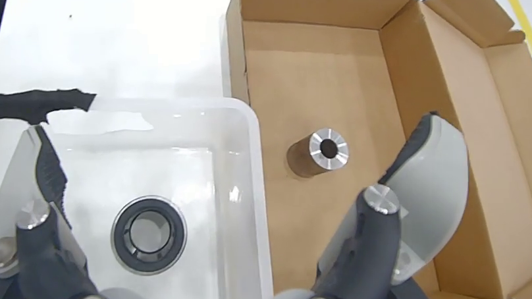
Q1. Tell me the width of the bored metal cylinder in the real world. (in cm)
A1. 3.4 centimeters

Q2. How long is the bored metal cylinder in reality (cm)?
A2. 5.9 centimeters

